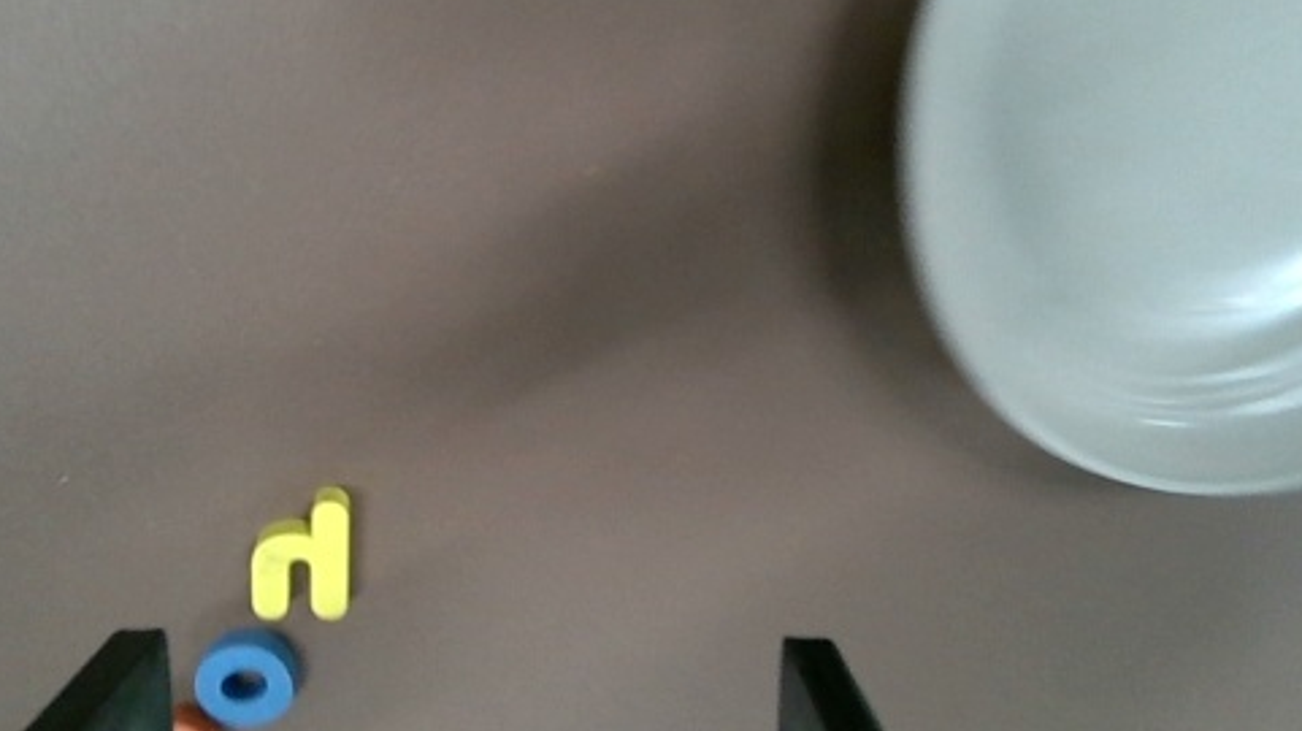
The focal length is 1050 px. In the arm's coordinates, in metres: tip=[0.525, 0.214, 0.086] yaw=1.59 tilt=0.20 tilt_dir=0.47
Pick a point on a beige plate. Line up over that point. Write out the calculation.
Beige plate: pixel (1170, 115)
Going straight down, the gripper lands at: (469, 410)
Gap right in the picture ≈ 0.167 m
Gap up in the picture ≈ 0.070 m
Picture right, in the arm's axes = (cos(yaw), sin(yaw)) = (cos(1.59), sin(1.59)) = (-0.019, 1.000)
Picture up, in the arm's axes = (-sin(yaw), cos(yaw)) = (-1.000, -0.019)
Move = gap right · picture right + gap up · picture up = 0.167 · (-0.019, 1.000) + 0.070 · (-1.000, -0.019) = (-0.073, 0.166) m
Target = tip + move = (0.525, 0.214) + (-0.073, 0.166) = (0.452, 0.380) m
Distance to move = √((-0.073)² + 0.166²) = 0.181 m
Lined up before moving (within 0.02 m)? 0.181 ≥ 0.02, so no
